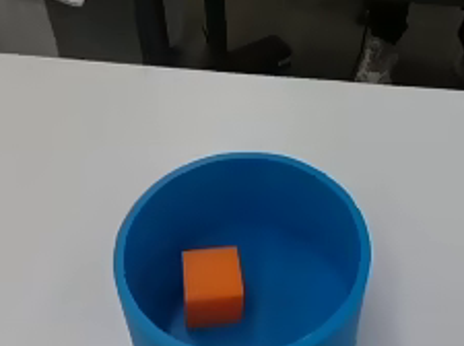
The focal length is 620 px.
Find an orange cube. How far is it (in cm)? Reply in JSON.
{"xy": [211, 285], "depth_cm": 45.5}
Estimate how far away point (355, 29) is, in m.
2.303
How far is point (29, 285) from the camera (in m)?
0.497
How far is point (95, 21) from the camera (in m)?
1.663
